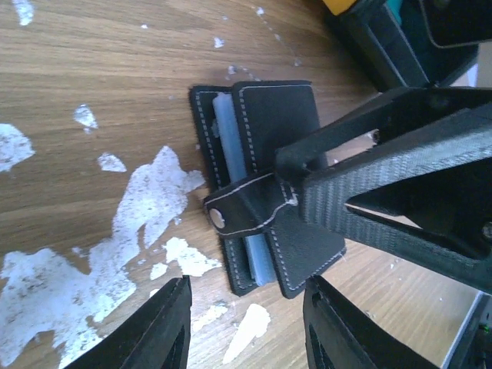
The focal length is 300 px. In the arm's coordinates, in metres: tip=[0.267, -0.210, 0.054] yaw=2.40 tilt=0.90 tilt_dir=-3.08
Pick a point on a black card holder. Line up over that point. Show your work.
Black card holder: at (275, 111)
Going straight down, the gripper lands at: (175, 280)
Gap right in the picture: about 0.038 m
Gap up in the picture: about 0.078 m
Picture right, in the arm's axes = (cos(yaw), sin(yaw)) = (cos(2.40), sin(2.40)) = (-0.737, 0.675)
Picture up, in the arm's axes = (-sin(yaw), cos(yaw)) = (-0.675, -0.737)
Move = gap right * picture right + gap up * picture up = 0.038 * (-0.737, 0.675) + 0.078 * (-0.675, -0.737) = (-0.081, -0.032) m
Goal = tip + move = (0.267, -0.210) + (-0.081, -0.032) = (0.186, -0.242) m
Distance to move = sqrt((-0.081)^2 + (-0.032)^2) = 0.087 m
Lined up before the move (within 0.02 m)? 0.087 >= 0.02, so no
